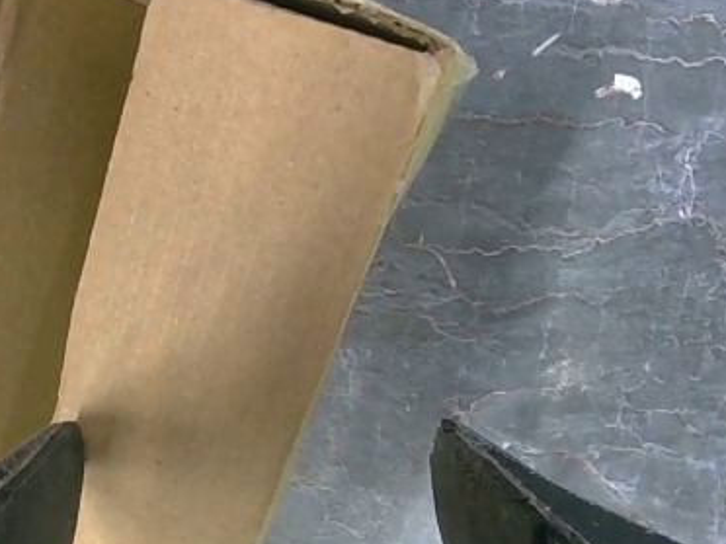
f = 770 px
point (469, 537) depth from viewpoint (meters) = 0.122
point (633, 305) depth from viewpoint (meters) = 0.216
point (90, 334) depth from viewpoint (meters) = 0.138
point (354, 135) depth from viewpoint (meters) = 0.128
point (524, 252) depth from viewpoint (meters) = 0.218
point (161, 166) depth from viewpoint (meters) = 0.133
